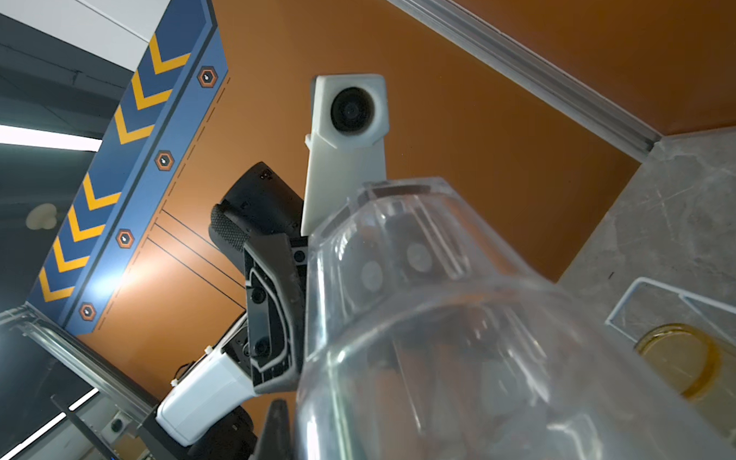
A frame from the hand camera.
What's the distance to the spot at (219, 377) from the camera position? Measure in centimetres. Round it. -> Estimated at 33 centimetres.
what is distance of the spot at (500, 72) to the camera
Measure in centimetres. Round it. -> I'd say 72 centimetres.
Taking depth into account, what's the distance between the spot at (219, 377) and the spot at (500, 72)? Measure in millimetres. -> Around 688 millimetres.
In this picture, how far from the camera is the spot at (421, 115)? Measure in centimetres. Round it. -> 74 centimetres.
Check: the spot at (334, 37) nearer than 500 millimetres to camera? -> no
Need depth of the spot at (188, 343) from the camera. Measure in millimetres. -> It's about 814 millimetres away.
